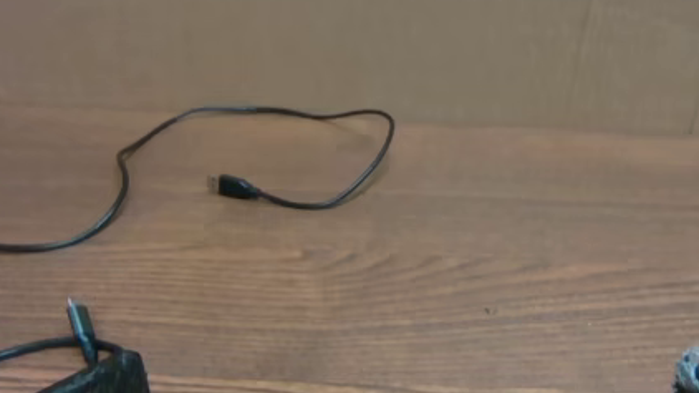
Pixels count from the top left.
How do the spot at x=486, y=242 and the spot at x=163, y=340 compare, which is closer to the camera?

the spot at x=163, y=340

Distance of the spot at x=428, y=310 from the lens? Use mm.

about 348 mm

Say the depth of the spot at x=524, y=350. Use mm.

about 314 mm

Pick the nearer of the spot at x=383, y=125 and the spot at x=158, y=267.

the spot at x=158, y=267

